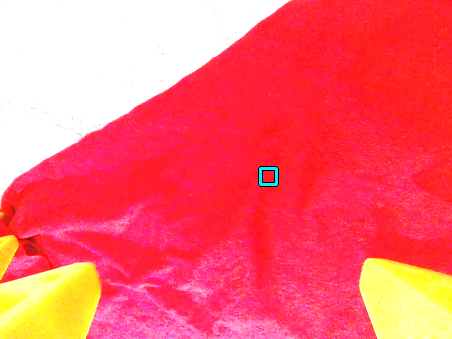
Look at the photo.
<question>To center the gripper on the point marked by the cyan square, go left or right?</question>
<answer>right</answer>
